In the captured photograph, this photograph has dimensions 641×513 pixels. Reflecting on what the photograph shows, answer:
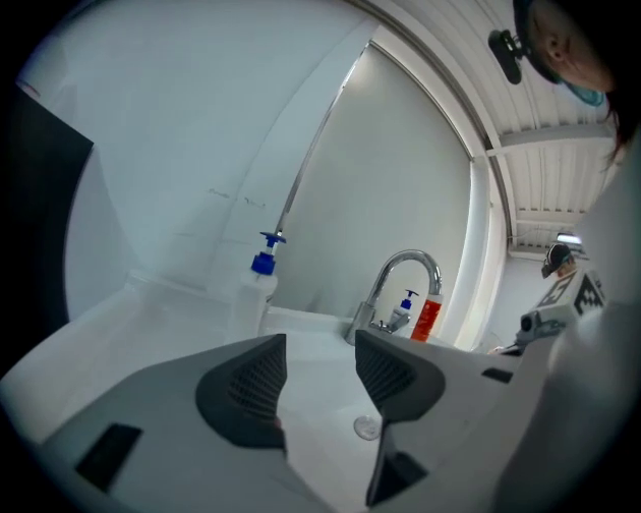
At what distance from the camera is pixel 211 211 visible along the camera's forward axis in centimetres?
24.6

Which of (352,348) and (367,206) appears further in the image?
(367,206)

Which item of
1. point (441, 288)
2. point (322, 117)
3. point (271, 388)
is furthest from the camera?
point (322, 117)

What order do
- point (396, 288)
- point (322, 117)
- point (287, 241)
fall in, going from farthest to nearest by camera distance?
1. point (396, 288)
2. point (287, 241)
3. point (322, 117)

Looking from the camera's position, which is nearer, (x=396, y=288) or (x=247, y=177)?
(x=247, y=177)

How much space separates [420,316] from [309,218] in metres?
0.510

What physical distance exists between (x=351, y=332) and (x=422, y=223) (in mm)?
721

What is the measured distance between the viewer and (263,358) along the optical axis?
0.070m

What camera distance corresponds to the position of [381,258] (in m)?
0.629

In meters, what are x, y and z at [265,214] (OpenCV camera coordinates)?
(-0.108, -0.083, 0.284)

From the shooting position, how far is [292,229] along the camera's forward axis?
1.522ft

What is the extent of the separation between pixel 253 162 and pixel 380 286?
15.14 inches

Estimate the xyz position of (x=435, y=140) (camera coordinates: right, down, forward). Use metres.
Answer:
(0.809, -0.814, 0.773)

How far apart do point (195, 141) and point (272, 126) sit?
0.526 ft

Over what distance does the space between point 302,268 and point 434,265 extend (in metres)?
0.365

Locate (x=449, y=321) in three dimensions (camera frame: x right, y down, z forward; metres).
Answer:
(1.174, 0.591, 1.097)

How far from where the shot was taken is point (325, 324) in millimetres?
356

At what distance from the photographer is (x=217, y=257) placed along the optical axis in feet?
0.846

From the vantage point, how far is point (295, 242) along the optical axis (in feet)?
1.550

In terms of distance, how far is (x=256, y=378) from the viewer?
0.064 metres

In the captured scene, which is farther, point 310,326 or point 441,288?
point 310,326

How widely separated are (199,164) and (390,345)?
0.379 m

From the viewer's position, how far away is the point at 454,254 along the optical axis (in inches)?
39.25
